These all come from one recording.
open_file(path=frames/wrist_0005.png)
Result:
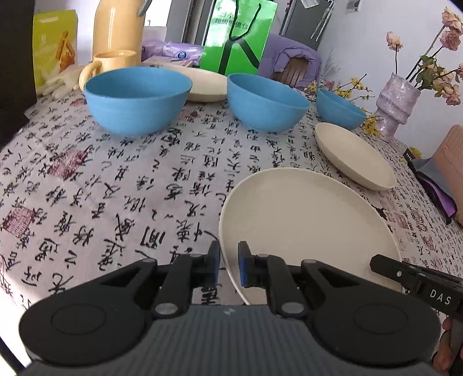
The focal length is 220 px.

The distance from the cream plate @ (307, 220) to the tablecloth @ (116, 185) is 8 inches.
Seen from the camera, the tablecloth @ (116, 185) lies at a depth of 8 inches.
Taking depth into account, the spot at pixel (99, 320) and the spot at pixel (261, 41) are 26 inches apart.
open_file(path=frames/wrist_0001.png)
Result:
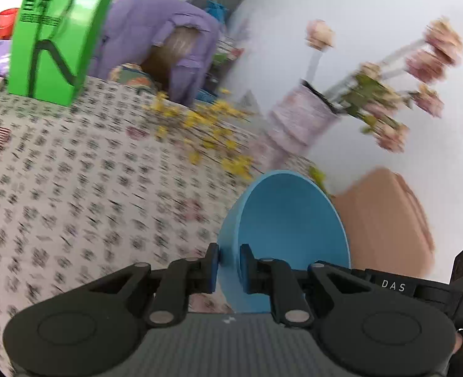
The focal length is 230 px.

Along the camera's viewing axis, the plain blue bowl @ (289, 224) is 9 inches out.
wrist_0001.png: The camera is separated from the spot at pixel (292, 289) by 3 inches.
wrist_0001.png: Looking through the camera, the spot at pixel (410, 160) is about 22 inches away.
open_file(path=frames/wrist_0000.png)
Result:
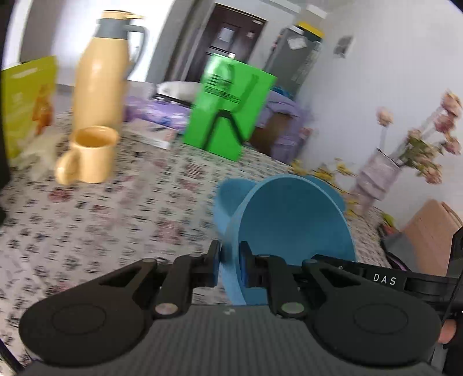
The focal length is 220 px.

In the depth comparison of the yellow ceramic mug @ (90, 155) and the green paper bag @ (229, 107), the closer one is the yellow ceramic mug.
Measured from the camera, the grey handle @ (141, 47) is 13 inches away.
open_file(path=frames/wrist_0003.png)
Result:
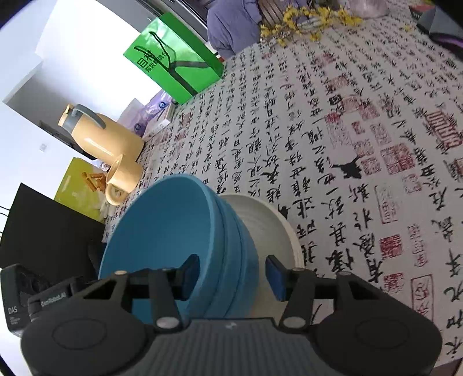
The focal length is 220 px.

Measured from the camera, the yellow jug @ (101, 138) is 22 inches away.
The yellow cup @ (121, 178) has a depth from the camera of 21 inches.
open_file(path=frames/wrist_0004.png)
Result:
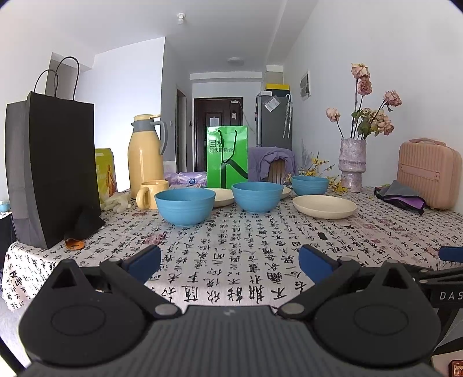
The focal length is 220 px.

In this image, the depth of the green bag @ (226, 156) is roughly 35 inches.
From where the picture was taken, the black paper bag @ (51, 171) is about 14 inches away.
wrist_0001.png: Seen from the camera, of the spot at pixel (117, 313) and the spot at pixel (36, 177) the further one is the spot at pixel (36, 177).
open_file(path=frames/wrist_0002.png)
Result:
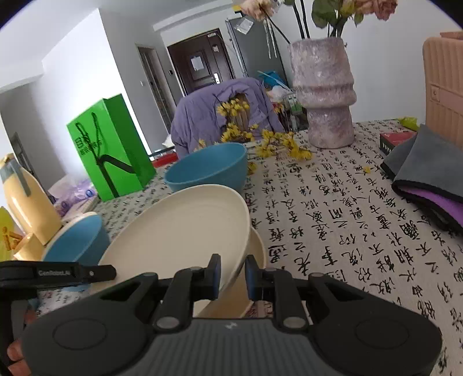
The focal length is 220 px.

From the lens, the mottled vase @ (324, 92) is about 14 inches away.
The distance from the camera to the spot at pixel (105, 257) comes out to 8 inches.
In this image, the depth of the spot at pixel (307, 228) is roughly 10 inches.
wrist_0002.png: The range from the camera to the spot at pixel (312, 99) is 15 inches.
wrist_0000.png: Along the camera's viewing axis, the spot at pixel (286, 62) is 102 inches out.
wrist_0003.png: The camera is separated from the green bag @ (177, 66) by 20 inches.
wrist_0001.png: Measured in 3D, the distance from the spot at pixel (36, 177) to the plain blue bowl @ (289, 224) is 14 inches.
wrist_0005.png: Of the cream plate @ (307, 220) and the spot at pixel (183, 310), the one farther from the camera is the cream plate @ (307, 220).
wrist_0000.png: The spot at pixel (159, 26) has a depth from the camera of 77 inches.
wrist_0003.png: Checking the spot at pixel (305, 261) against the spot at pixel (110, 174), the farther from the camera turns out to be the spot at pixel (110, 174).
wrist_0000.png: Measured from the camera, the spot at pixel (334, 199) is 22 inches away.
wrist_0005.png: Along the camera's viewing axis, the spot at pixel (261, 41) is 20 inches out.
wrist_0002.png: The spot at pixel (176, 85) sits 157 inches from the camera.
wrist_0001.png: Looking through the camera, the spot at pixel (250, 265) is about 4 inches away.
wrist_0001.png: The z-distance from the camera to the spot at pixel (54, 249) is 9 inches.
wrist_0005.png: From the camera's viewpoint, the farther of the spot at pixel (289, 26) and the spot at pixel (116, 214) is the spot at pixel (289, 26).
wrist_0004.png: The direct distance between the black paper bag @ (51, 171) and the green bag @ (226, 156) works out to 26 inches.
